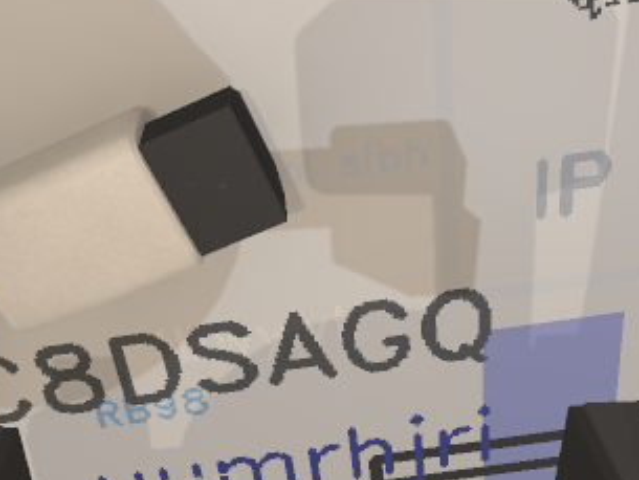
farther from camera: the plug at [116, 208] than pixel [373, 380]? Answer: No
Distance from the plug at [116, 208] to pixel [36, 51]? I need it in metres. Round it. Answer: Around 0.03 m
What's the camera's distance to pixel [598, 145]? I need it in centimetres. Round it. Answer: Around 13 cm
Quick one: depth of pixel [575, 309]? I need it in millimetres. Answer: Around 141 mm
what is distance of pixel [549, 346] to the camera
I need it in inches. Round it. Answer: Around 6 in
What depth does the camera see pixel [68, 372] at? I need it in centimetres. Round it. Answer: Around 14 cm
